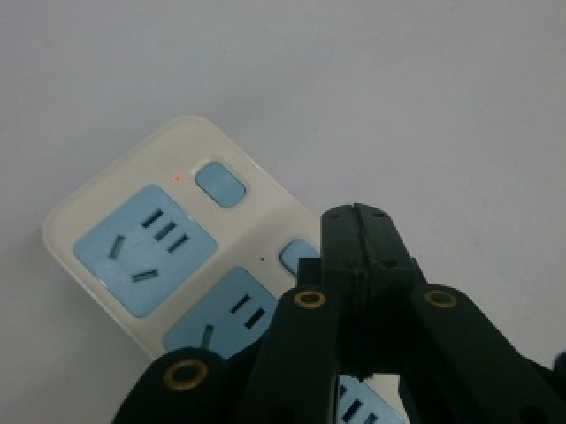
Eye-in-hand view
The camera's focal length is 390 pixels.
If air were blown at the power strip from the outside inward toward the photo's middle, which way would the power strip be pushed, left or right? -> Right
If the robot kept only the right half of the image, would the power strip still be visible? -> No
